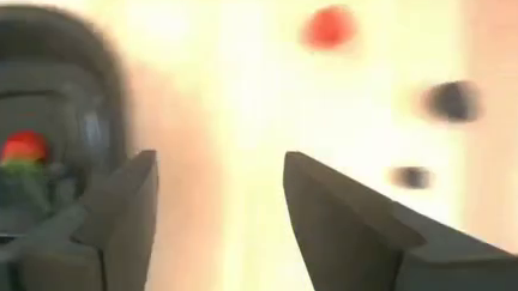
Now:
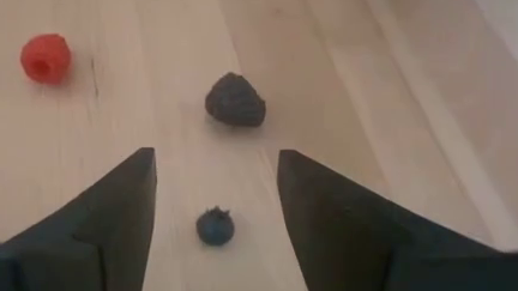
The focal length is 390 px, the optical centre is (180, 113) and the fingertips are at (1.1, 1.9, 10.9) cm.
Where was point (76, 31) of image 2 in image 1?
[351, 2]
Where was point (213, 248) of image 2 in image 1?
[417, 189]
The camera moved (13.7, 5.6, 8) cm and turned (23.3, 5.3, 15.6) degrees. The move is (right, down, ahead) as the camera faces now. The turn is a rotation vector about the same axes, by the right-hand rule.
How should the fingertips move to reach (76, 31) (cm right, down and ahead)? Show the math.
Same point in image 1: (351, 2)
Lens distortion: small
With the camera's turn undone = (351, 2) rotated by (-23.3, -5.3, -15.6) degrees = (290, 129)
Disparity in x = 290 - 76 = 214 px
Pixels from centre = 290 - 180 = 110 px
Depth = (focal length · move right - pixels from centre · move ahead) / disparity = (390 · 13.7 - 110 · 8) / 214 = (5343 - 880) / 214 = 4463 / 214 = 20.9 cm
Right of the camera = (x - centre x) · depth / focal length = (76 - 180) · 20.9 / 390 = -5.6 cm
Down from the camera = (y - centre y) · depth / focal length = (31 - 113) · 20.9 / 390 = -4.4 cm
Offset = (right, down, depth) - fingertips = (-5.6, -4.4, 20.9) - (1.1, 1.9, 10.9) = (-6.7, -6.3, 10.0) cm
Between the fingers? no
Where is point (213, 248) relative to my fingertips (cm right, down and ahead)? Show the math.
Same point in image 1: (417, 189)
Lens distortion: small
With the camera's turn undone = (417, 189) rotated by (-23.3, -5.3, -15.6) degrees = (433, 292)
Disparity in x = 433 - 213 = 220 px
Pixels from centre = 433 - 180 = 253 px
Depth = (focal length · move right - pixels from centre · move ahead) / disparity = (390 · 13.7 - 253 · 8) / 220 = (5343 - 2024) / 220 = 3319 / 220 = 15.1 cm
Right of the camera = (x - centre x) · depth / focal length = (213 - 180) · 15.1 / 390 = 1.3 cm
Down from the camera = (y - centre y) · depth / focal length = (248 - 113) · 15.1 / 390 = 5.2 cm
Offset = (right, down, depth) - fingertips = (1.3, 5.2, 15.1) - (1.1, 1.9, 10.9) = (0.2, 3.3, 4.2) cm
Between the fingers? no
